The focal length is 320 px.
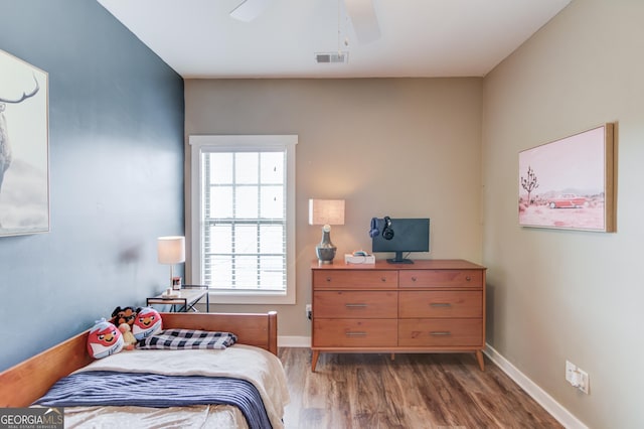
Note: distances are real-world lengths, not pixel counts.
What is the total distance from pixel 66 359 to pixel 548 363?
3001mm

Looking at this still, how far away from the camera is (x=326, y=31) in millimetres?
2383

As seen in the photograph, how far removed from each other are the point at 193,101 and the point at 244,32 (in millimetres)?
1149

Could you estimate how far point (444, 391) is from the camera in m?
2.44

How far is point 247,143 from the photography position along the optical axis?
3230 mm

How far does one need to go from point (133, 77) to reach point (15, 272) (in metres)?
1.61

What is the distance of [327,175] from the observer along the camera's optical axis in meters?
3.24

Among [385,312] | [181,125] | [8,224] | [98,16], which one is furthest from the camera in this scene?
[181,125]

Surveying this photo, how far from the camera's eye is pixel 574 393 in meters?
2.00

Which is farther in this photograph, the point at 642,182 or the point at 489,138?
the point at 489,138

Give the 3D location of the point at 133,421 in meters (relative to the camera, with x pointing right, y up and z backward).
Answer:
(-0.75, -0.83, -1.28)

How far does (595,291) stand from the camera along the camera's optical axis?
1.86 m

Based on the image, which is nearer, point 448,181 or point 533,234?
point 533,234

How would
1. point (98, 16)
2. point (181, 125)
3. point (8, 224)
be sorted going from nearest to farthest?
point (8, 224) → point (98, 16) → point (181, 125)

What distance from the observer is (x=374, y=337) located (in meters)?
2.70

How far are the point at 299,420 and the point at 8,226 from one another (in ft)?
6.36

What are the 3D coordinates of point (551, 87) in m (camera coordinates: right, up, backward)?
(1.60, 0.89, -2.22)

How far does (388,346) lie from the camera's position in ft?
8.84

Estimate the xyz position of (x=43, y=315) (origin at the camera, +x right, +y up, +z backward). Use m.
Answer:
(-1.46, -0.53, -1.68)

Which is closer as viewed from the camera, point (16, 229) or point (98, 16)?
point (16, 229)

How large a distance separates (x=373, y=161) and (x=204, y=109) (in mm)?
1804

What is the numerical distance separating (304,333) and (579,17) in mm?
3279

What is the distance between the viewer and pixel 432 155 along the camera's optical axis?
3.22 metres
